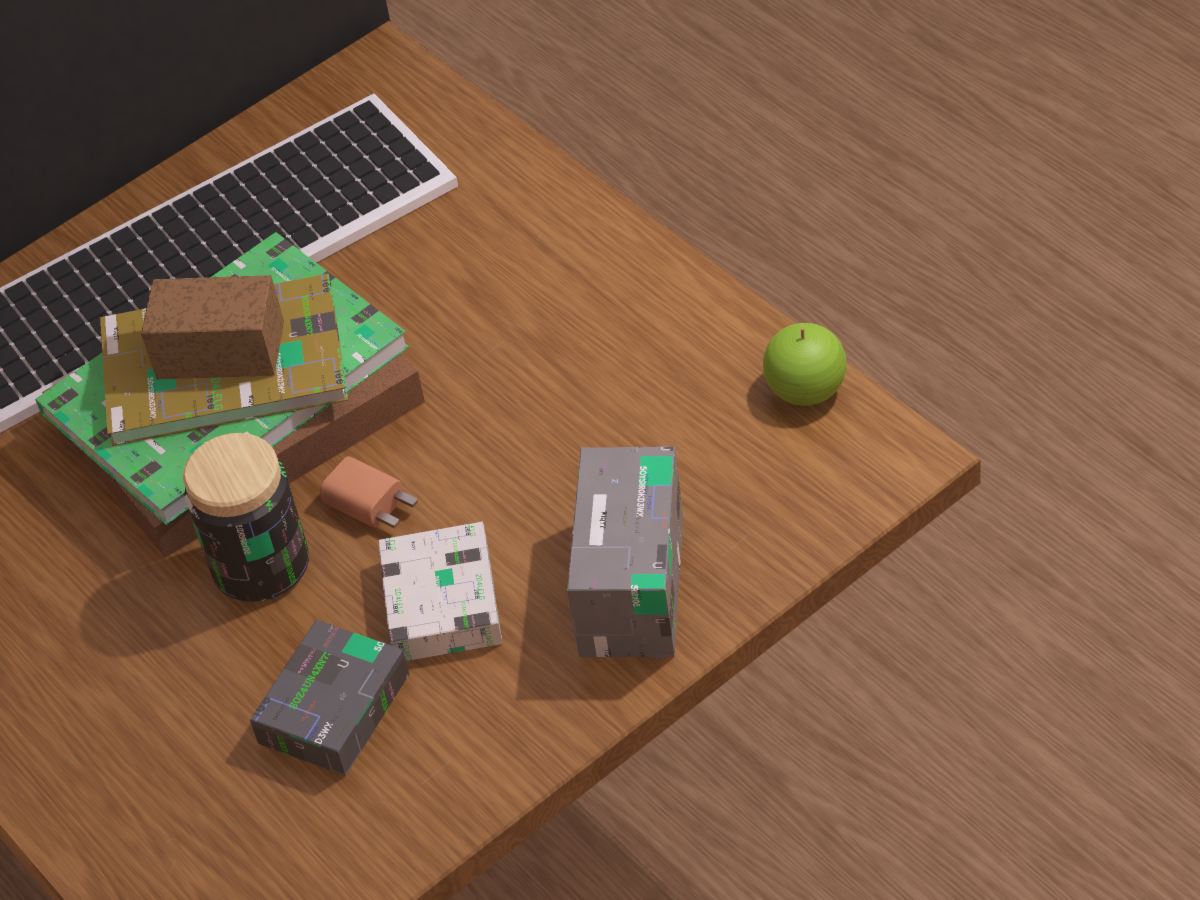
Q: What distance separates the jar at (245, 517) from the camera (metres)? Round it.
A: Around 1.8 metres.
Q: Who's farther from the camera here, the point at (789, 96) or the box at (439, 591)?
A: The point at (789, 96).
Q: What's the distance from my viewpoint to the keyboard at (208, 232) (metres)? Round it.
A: Around 2.1 metres.
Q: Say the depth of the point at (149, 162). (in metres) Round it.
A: Around 2.2 metres.
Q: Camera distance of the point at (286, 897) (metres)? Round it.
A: Around 1.7 metres.
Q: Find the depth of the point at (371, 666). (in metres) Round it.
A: Around 1.8 metres.
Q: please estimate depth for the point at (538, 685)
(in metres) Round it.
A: Around 1.8 metres.
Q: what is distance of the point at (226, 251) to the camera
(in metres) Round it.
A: Around 2.1 metres.
